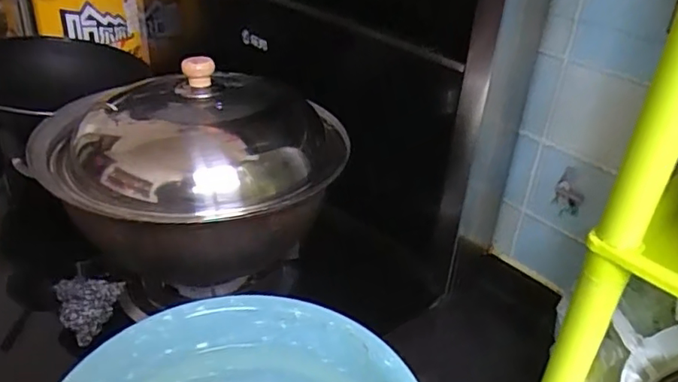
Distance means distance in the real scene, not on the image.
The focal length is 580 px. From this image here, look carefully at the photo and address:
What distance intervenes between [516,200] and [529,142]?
0.087m

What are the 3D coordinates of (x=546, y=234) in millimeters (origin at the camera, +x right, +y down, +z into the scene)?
(266, 56, 741)

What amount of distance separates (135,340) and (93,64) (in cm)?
79.0

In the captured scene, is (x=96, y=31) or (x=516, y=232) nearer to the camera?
(x=516, y=232)

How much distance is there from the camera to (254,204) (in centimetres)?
57.2

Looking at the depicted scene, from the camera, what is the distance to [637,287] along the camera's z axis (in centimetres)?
54.1

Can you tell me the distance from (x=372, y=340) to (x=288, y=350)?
0.322 ft

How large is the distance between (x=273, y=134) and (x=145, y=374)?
0.275 m

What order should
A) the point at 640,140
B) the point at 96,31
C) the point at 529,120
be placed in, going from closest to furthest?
the point at 640,140 → the point at 529,120 → the point at 96,31

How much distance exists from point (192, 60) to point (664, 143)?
1.557 ft

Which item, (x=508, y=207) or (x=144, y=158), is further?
(x=508, y=207)

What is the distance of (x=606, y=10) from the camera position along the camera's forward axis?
0.603 m

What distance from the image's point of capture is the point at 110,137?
0.632m

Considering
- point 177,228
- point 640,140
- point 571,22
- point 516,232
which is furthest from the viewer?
point 516,232

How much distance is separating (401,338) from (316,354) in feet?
0.519

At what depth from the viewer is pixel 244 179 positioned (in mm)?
589

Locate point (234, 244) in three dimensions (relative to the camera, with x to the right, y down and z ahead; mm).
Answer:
(-107, 54, 587)

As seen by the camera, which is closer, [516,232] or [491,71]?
[491,71]

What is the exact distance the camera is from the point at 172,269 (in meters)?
0.620

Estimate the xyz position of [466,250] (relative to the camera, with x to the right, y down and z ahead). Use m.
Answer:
(0.176, 0.082, 0.800)

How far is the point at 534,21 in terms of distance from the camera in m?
0.645

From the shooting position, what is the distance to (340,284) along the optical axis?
0.847 metres

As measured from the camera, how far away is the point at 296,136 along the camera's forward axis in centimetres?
63.3
